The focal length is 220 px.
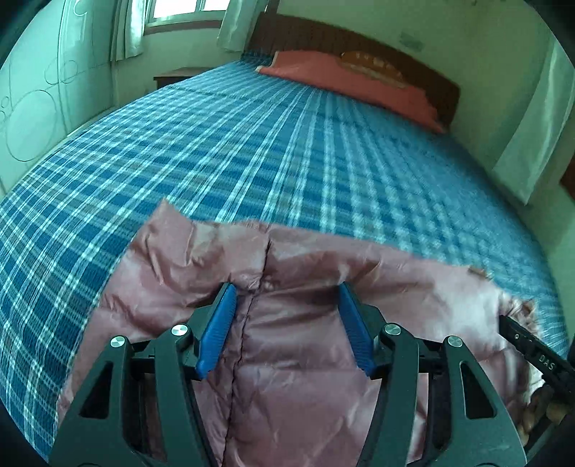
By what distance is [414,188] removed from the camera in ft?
1.114

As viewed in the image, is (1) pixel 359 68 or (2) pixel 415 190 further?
(1) pixel 359 68

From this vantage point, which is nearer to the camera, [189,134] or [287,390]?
[287,390]

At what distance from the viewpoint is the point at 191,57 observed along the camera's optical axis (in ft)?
3.560

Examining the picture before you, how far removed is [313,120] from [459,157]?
0.789 meters

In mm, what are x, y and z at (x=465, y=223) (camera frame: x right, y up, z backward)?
(336, 19, -318)

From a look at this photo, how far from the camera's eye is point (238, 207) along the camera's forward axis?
0.207 metres

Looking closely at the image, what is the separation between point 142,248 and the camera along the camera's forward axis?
11.8cm

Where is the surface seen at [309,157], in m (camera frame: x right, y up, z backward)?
(0.031, 0.110, -0.309)

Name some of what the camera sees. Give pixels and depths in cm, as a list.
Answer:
- blue plaid bed (251, 150): 28.4 cm

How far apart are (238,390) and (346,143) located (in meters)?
0.409

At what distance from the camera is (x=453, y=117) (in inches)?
45.60

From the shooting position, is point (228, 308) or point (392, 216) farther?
point (392, 216)

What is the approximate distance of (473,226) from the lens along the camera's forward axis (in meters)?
0.319

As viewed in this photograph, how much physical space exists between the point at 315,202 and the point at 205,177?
4.91 inches

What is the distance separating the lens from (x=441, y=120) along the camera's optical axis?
119.0 cm

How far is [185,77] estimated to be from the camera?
0.934 m

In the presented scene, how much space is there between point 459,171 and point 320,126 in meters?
0.526
